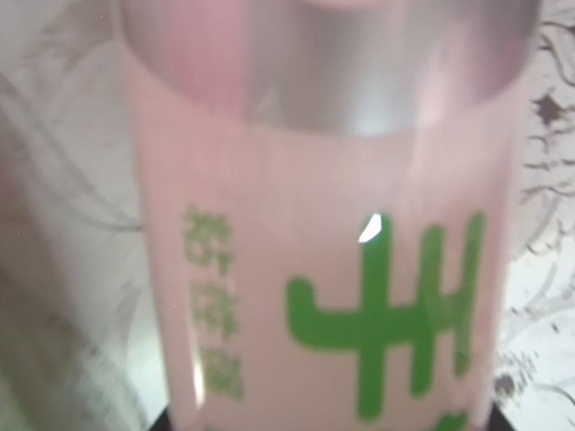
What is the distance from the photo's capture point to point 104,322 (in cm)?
10.9

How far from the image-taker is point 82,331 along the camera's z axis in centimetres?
11.0

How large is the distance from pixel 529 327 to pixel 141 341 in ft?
0.33

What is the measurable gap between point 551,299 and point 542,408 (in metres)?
0.04

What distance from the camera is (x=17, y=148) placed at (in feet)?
0.30

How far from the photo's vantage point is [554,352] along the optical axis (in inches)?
4.97

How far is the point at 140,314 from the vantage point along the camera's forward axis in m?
0.11

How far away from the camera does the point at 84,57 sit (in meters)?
0.09

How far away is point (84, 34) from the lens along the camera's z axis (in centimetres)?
8.3

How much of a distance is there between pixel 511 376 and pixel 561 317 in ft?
0.07

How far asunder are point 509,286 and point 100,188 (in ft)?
0.34

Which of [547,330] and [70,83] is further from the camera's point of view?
[547,330]

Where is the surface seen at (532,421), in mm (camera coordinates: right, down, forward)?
(74, 57, 136)

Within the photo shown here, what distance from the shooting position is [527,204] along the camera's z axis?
10.6 centimetres

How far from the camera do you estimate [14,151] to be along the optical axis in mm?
92

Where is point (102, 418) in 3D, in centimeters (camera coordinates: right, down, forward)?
(-4.4, 4.5, 12.0)

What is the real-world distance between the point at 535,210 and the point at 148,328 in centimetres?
9.8

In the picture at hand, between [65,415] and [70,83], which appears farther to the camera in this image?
[65,415]

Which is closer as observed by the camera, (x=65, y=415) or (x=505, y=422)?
(x=505, y=422)

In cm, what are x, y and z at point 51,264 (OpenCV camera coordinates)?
(-5.0, 0.9, 10.2)
